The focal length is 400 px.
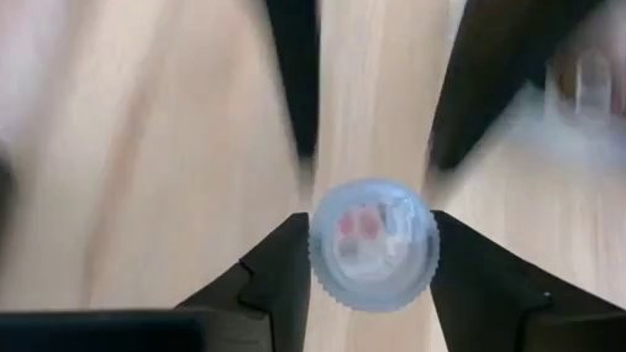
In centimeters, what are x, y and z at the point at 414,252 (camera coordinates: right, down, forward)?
(2.2, 1.7, 8.8)

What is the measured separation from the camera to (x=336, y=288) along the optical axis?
0.088 meters

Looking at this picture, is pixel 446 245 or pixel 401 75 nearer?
pixel 446 245

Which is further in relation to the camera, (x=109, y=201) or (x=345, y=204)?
(x=109, y=201)

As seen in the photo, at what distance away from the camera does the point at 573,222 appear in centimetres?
25.0

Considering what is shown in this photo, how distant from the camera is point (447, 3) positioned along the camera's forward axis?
27.6 cm

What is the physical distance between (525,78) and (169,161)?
19.2 centimetres

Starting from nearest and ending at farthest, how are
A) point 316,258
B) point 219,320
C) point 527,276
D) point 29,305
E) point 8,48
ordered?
1. point 219,320
2. point 527,276
3. point 316,258
4. point 29,305
5. point 8,48

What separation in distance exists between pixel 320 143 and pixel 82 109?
13.7cm

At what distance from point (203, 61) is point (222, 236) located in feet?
0.352

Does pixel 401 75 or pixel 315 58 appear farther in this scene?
pixel 401 75

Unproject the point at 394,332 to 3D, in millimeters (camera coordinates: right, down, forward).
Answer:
(45, 87, 222)

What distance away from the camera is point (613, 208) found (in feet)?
0.841

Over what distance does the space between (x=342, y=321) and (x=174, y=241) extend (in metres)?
0.101

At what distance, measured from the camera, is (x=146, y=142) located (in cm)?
22.9

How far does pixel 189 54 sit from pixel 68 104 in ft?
0.239

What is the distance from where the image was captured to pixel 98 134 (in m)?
0.227

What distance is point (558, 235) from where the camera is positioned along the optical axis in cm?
24.7

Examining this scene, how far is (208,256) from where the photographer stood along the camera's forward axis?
219mm

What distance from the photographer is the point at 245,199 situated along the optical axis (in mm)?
228

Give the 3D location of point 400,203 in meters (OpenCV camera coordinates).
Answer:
(0.020, 0.006, 0.091)

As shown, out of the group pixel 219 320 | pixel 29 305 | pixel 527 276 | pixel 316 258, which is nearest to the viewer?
pixel 219 320

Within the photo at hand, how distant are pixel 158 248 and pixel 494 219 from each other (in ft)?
0.648
